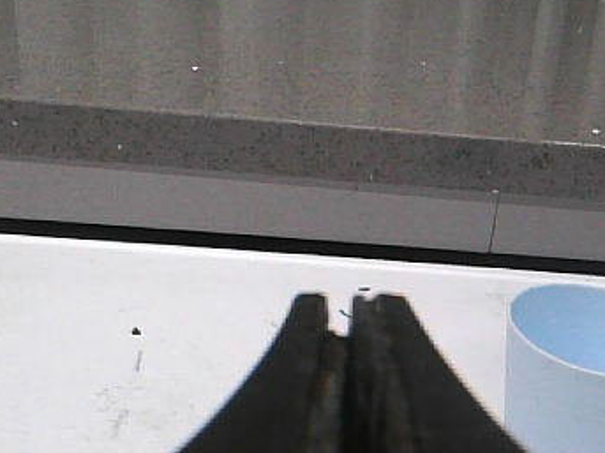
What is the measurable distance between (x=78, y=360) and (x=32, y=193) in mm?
169

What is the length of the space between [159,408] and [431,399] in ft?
1.20

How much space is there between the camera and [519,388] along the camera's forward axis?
37.7cm

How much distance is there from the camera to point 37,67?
632 mm

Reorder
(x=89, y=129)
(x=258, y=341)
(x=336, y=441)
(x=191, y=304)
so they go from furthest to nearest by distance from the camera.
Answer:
(x=89, y=129)
(x=191, y=304)
(x=258, y=341)
(x=336, y=441)

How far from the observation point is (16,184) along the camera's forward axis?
598mm

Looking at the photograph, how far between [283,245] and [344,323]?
0.349 ft

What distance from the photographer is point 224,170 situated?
0.58 meters

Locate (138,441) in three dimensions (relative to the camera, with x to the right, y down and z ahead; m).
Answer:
(-0.075, 0.099, 0.417)

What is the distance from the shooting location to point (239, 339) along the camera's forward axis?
501 mm

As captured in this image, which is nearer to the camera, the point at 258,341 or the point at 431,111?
the point at 258,341

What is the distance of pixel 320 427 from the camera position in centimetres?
9.0

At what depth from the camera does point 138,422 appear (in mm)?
431

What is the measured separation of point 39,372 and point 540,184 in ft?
1.09

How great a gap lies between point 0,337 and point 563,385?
0.991ft

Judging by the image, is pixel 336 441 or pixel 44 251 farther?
pixel 44 251

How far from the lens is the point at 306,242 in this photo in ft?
2.00

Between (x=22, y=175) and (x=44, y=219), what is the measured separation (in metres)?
0.04

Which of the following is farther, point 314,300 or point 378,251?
point 378,251

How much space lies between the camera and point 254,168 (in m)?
0.58

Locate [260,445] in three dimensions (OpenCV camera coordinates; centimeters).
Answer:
(-0.4, 2.0, 8.2)

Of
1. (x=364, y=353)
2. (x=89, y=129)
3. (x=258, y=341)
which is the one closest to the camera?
(x=364, y=353)

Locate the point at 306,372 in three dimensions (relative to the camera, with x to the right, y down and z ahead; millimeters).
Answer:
(0, 16, 99)
